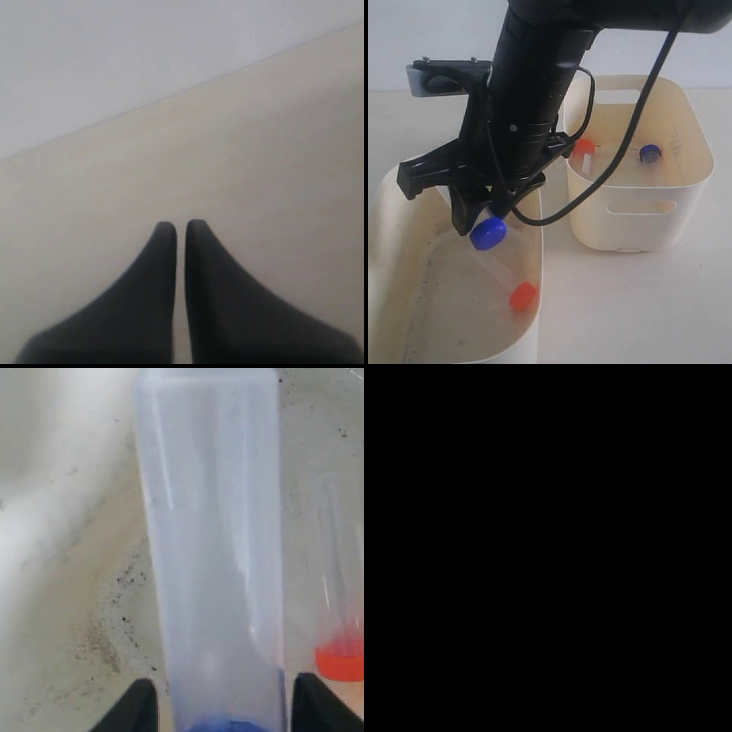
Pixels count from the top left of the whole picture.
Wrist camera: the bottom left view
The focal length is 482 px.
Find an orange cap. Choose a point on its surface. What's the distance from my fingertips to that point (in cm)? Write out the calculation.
Where the fingertips would meet: at (221, 713), depth ≈ 12.0 cm
Orange cap: at (352, 661), depth ≈ 25.9 cm
Ahead = object depth - fingertip depth = 25.9 - 12.0 = 13.9 cm
Right of the fingertips ≈ 7.0 cm
Down from the fingertips ≈ 0.9 cm
Straight-line distance = √(ahead² + right² + down²) = √(13.9² + 7.0² + 0.9²) = 15.6 cm
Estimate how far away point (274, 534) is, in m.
0.27
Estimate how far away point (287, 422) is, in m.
0.26
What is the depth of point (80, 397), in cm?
18.1
